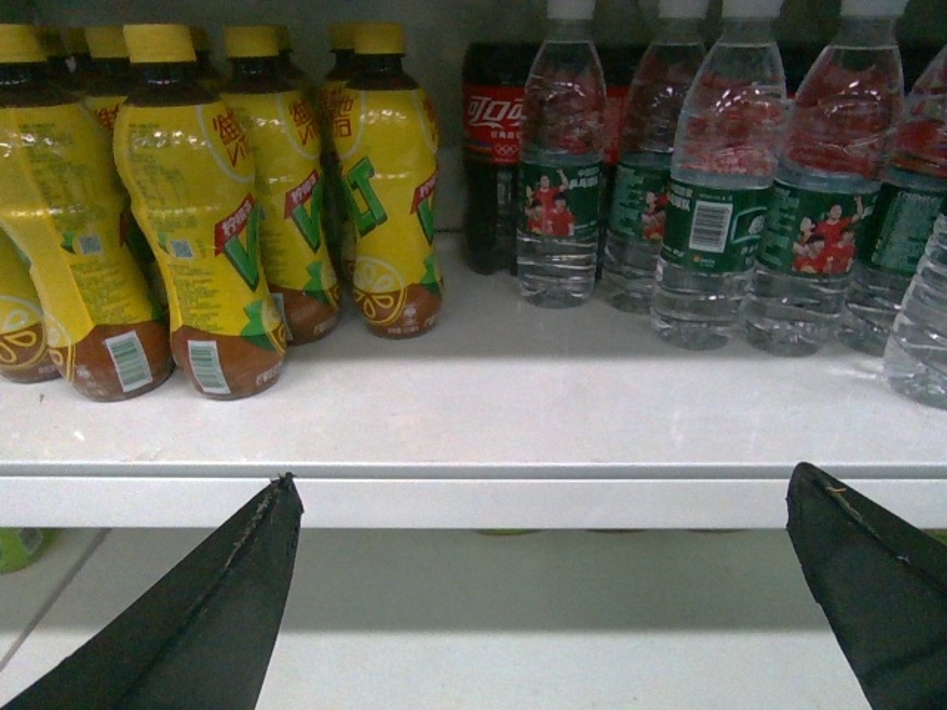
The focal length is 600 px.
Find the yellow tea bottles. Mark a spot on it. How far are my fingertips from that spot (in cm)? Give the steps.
Where the fingertips would meet: at (538, 504), depth ≈ 10.0 cm
Yellow tea bottles: at (207, 207), depth ≈ 30.8 cm
Ahead = object depth − fingertip depth = 30.8 − 10.0 = 20.8 cm
Right of the fingertips ≈ -15.4 cm
Down from the fingertips ≈ -10.8 cm
Straight-line distance = √(ahead² + right² + down²) = √(20.8² + (-15.4)² + (-10.8)²) = 28.0 cm
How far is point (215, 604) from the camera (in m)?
0.07
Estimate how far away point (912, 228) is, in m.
0.37
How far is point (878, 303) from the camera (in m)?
0.40
